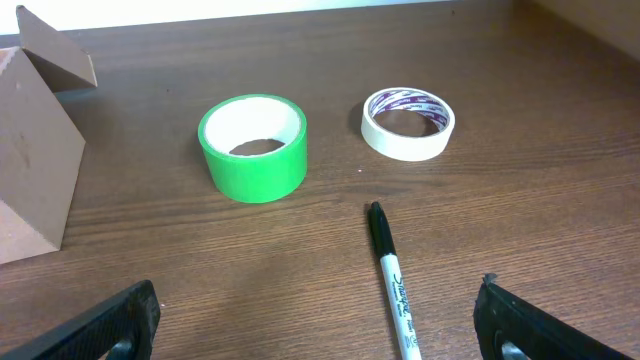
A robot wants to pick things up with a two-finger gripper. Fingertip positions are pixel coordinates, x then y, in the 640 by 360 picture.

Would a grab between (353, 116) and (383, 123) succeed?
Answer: Yes

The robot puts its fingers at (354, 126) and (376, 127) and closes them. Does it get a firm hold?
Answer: Yes

